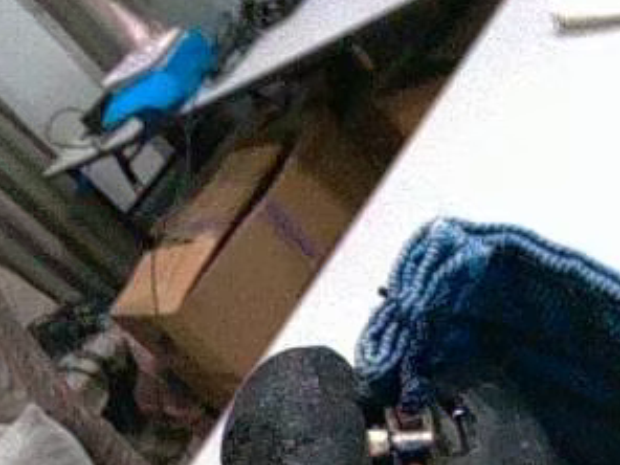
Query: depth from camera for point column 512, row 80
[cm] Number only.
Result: 68.4
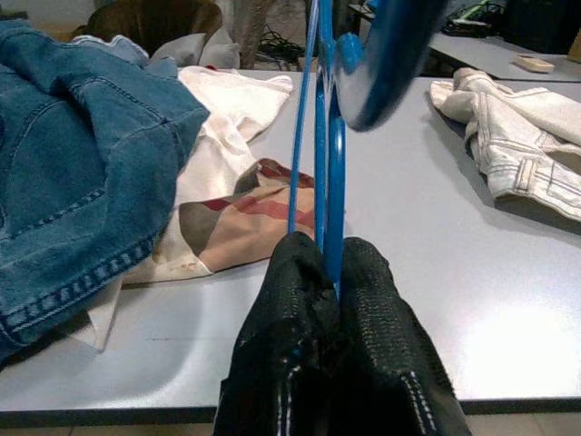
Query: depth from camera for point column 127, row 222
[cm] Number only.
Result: 19.5
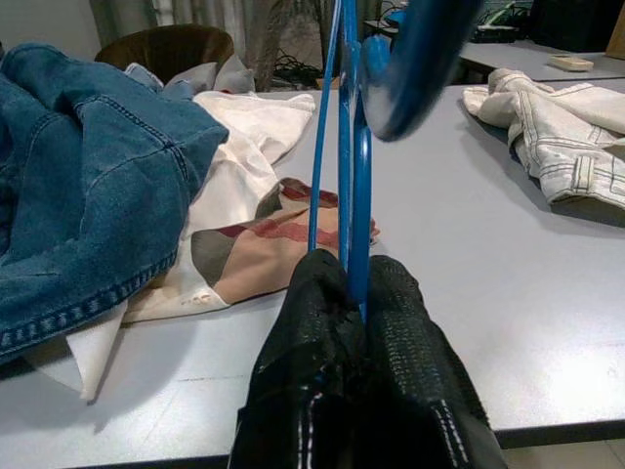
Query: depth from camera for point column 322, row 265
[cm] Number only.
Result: 7.9
